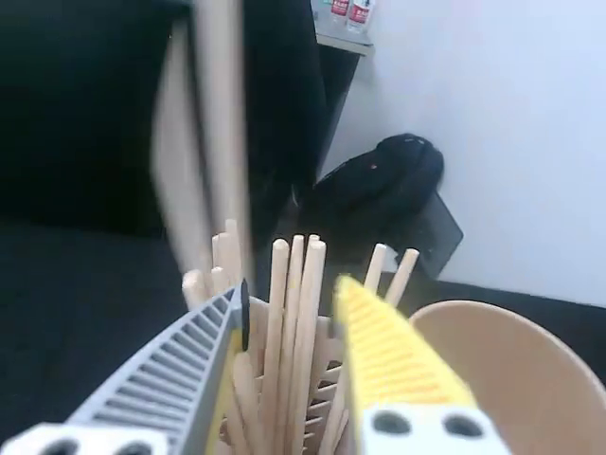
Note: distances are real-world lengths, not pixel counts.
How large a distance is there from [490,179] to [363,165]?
45.9 centimetres

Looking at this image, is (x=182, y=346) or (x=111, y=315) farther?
(x=111, y=315)

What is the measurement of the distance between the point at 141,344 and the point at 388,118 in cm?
125.5

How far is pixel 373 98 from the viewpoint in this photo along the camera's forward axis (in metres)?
1.43

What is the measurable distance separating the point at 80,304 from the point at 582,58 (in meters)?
0.92

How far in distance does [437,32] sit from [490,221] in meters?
0.61

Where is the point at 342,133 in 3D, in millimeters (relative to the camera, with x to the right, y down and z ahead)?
(179, -313, 1527)

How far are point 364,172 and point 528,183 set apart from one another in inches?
21.76

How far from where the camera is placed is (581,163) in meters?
0.78

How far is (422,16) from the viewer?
4.155 feet

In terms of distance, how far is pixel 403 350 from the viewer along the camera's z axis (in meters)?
0.10

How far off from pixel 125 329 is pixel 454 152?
1032 mm

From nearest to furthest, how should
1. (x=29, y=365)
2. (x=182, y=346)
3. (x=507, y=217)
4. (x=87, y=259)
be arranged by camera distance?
1. (x=182, y=346)
2. (x=29, y=365)
3. (x=87, y=259)
4. (x=507, y=217)

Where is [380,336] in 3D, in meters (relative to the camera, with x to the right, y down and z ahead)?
(0.021, 0.027, 0.101)

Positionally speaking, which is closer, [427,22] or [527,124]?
[527,124]

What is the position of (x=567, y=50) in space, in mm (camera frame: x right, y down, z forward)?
(535, -331, 835)

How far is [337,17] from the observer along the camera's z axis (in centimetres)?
136.2

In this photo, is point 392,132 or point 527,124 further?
point 392,132

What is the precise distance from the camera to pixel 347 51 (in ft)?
4.46

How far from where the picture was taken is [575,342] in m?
0.46

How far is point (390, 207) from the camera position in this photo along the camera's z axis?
130.4cm

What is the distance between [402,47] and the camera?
1.32 meters

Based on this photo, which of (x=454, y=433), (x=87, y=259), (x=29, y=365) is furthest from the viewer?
(x=87, y=259)
